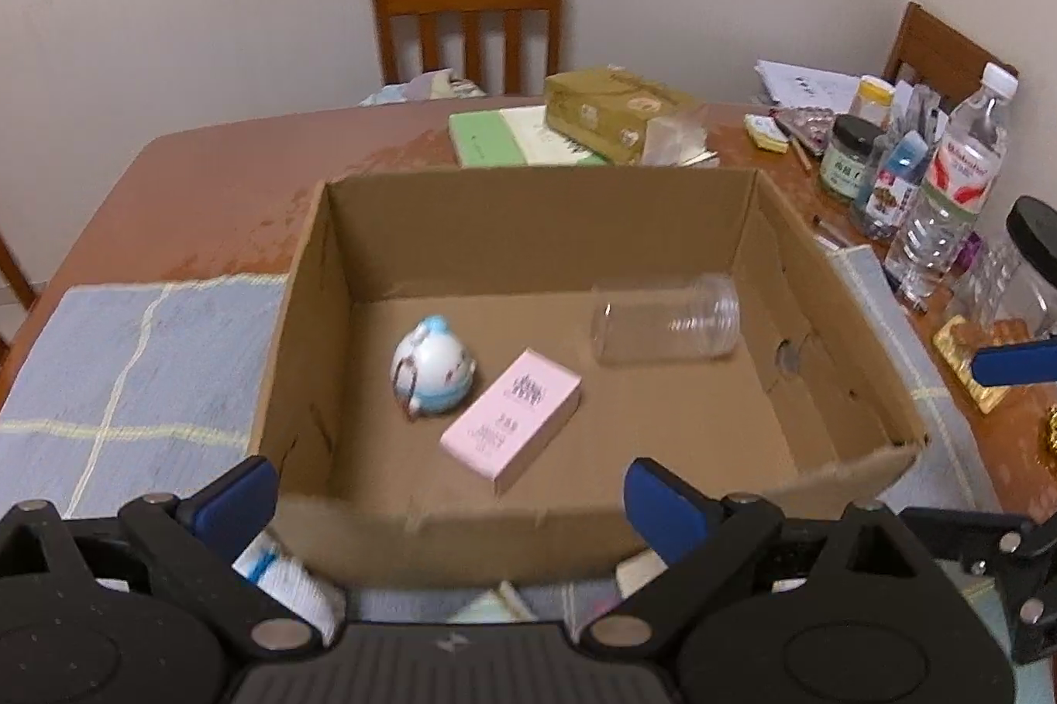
Operator: Would the robot find the pink box at [528, 402] narrow enough for its fingers, which open to 8 centimeters?
A: No
B: Yes
Robot: B
Operator: The round blue-and-white toy won't move. To reach it, does the cardboard box at [503, 252] go up or down in the image?
A: down
B: up
Robot: A
Operator: What 3D move in camera directions (left/right, up/down, forward/back) takes the pink box at [528, 402] to the position of the round blue-and-white toy at [429, 370]?
A: left 5.4 centimeters, up 1.7 centimeters and forward 0.2 centimeters
B: right 5.4 centimeters, up 1.7 centimeters and forward 0.2 centimeters
Robot: A
